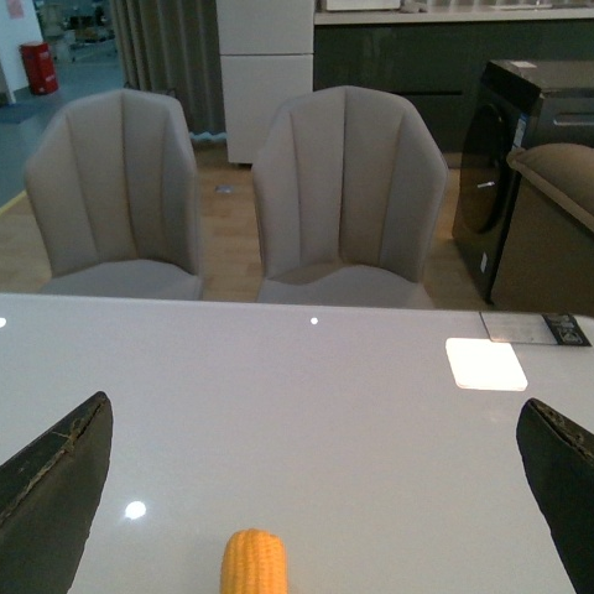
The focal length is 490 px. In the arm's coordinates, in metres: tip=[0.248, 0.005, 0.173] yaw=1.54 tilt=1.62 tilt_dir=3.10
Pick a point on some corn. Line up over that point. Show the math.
Corn: at (255, 557)
Where the gripper would land: below the picture
Offset right in the picture ~ -0.028 m
Offset up in the picture ~ 0.157 m
Picture right, in the arm's axes = (cos(yaw), sin(yaw)) = (cos(1.54), sin(1.54)) = (0.031, 1.000)
Picture up, in the arm's axes = (-sin(yaw), cos(yaw)) = (-1.000, 0.031)
Move = offset right * picture right + offset up * picture up = -0.028 * (0.031, 1.000) + 0.157 * (-1.000, 0.031) = (-0.158, -0.023) m
Target = tip + move = (0.248, 0.005) + (-0.158, -0.023) = (0.090, -0.018) m
Distance to move = sqrt((-0.158)**2 + (-0.023)**2) = 0.160 m
Already lined up (within 0.02 m)? 0.160 >= 0.02, so no
